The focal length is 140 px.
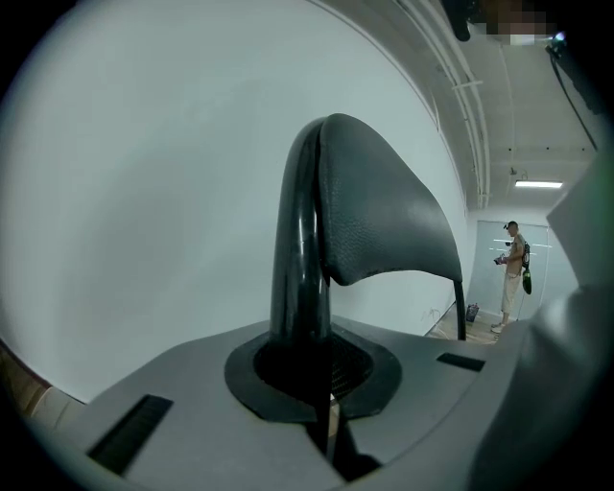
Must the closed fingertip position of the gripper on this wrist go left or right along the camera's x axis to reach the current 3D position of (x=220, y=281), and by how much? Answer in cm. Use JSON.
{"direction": "left", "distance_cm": 16.9}

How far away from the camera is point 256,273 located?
27.0cm

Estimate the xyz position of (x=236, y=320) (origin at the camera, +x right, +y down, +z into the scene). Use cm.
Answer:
(-14.6, 16.0, 26.1)

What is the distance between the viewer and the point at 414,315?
2.259 feet

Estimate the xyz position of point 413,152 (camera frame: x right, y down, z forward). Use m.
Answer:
(0.492, -0.419, 0.514)

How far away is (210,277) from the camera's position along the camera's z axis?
0.757 ft

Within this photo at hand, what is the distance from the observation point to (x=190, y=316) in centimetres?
21.8

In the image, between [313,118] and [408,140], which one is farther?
[408,140]

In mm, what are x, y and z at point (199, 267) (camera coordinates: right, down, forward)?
(-190, 42, 219)

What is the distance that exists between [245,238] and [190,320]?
0.201 m

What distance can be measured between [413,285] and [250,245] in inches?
28.52

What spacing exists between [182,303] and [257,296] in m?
0.148

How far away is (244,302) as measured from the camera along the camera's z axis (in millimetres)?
265

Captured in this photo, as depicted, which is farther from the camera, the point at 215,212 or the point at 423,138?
the point at 423,138

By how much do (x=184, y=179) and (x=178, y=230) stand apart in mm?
87

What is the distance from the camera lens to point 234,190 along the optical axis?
0.749 feet

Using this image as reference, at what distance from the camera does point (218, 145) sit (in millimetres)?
201

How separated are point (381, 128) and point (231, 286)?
63.7cm

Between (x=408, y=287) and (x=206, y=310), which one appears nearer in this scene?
(x=206, y=310)

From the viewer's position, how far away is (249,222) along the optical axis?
0.250 metres

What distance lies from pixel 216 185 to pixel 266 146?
0.117 metres

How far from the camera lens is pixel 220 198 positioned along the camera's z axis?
0.723ft

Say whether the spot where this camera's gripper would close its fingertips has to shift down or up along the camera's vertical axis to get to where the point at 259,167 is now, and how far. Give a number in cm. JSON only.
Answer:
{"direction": "up", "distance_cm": 19.3}

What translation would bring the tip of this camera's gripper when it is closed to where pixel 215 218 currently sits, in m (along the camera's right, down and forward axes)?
(-0.165, -0.097, 0.111)

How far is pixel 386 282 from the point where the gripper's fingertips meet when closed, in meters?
0.460
